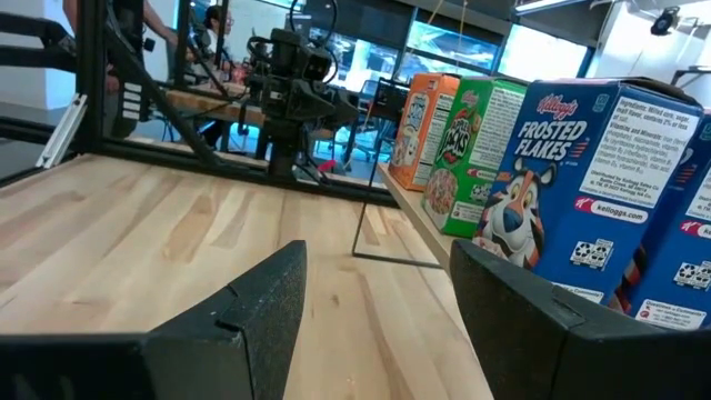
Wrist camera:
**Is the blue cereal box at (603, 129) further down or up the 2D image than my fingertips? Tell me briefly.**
In the 2D image, the blue cereal box at (603, 129) appears further up.

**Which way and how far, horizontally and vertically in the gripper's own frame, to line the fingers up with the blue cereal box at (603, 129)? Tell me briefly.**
Move 4.6 inches to the right and 0.9 inches up.

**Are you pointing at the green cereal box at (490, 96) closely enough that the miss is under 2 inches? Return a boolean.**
False

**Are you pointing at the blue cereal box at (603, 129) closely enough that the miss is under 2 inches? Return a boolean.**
False

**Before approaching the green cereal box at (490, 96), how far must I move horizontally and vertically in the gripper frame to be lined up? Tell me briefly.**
Shift 3.6 inches to the right and 1.3 inches up.

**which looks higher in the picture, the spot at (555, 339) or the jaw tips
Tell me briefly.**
In the picture, the jaw tips appear higher than the spot at (555, 339).

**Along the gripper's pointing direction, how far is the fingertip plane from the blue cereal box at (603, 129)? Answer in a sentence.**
The forward offset of the blue cereal box at (603, 129) from the gripper's fingertips along the gripper's axis is 3.4 inches.

